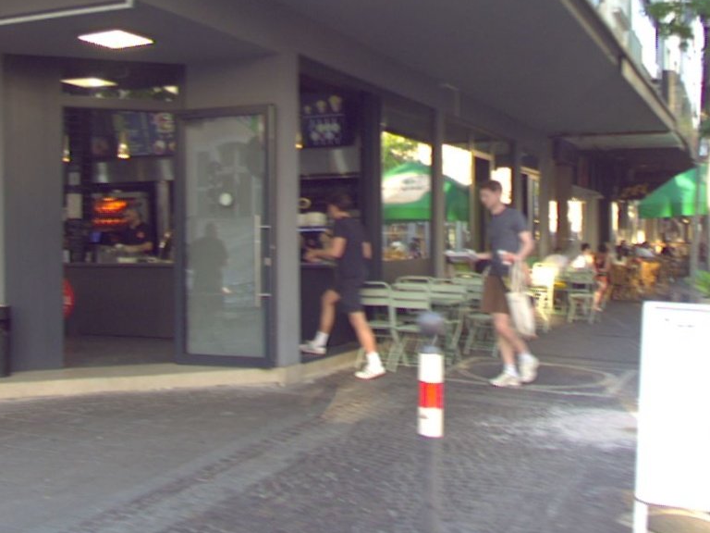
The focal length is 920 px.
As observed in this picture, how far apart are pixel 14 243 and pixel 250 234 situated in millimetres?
2093

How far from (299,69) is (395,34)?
1481mm

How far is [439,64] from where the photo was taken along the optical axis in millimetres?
11163

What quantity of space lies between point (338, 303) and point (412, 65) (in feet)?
11.4

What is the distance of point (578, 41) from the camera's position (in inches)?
390

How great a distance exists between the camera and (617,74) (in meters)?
11.9

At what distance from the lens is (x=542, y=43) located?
32.9 ft

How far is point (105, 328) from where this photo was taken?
37.7 ft

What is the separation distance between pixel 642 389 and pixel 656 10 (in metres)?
3.46

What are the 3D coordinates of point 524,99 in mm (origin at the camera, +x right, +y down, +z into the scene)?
(2579, -2474, 14030)

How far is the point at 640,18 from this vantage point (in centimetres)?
872

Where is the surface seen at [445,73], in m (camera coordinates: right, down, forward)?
(1.16, -2.42, 11.84)

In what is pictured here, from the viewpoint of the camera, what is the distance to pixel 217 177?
8.61 metres

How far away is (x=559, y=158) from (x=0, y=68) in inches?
523

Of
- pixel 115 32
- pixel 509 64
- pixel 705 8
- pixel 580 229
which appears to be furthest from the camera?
pixel 580 229

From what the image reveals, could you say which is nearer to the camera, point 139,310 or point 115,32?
point 115,32

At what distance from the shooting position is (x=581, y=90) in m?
13.1

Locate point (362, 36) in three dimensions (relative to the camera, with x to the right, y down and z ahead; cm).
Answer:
(8, -237, 968)

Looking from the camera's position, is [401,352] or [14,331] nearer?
[14,331]

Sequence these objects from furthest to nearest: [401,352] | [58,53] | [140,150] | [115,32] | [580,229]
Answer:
1. [580,229]
2. [140,150]
3. [401,352]
4. [58,53]
5. [115,32]

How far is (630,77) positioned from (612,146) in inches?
360

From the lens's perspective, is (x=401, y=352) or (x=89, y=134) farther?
(x=89, y=134)

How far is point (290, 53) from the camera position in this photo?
8462mm
